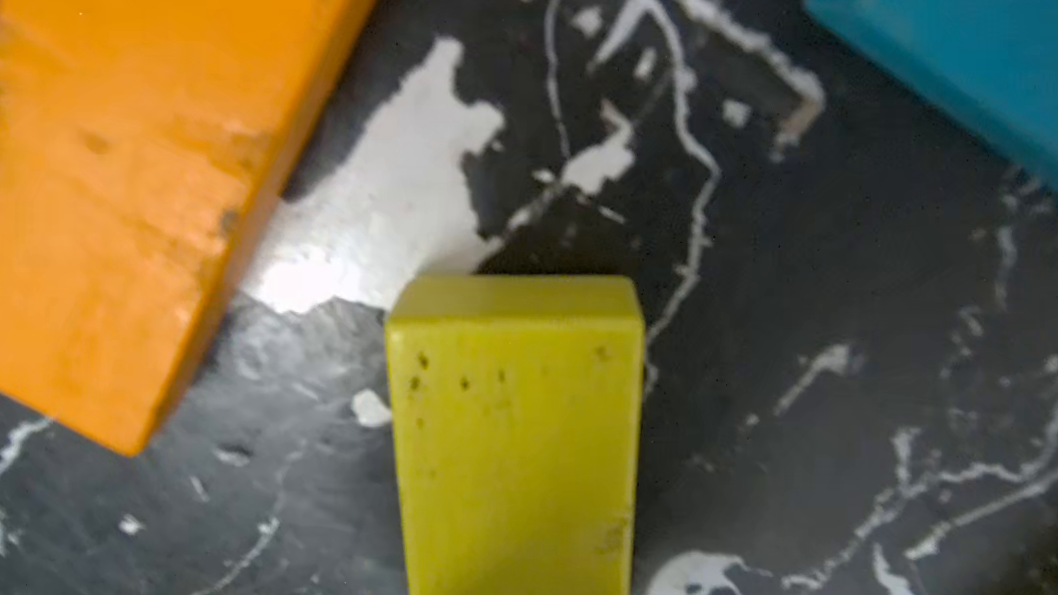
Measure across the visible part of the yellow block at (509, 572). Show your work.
True size ≈ 2.8 cm
Edge pixels: (407, 572), (629, 572)
Size in the image = 629 - 407 = 222 px
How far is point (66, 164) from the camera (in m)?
0.069
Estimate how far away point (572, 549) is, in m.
0.083
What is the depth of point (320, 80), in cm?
7.0
